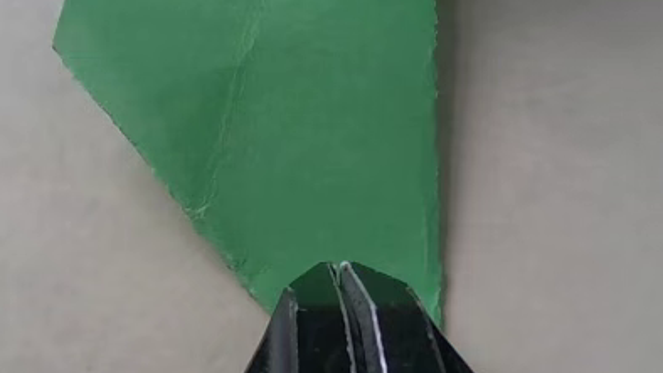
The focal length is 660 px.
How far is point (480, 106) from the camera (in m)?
0.13
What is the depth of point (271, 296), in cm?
10.6
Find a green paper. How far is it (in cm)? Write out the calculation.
Position in the image: (246, 24)
Endpoints: (84, 86), (432, 77)
Size in pixels = √((432 - 84)² + (86 - 77)²) = 348 px
Physical size ≈ 6.7 cm
Depth = focal length × physical size / size in pixels = 660 × 6.7 / 348 = 12.7 cm
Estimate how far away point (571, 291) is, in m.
0.11
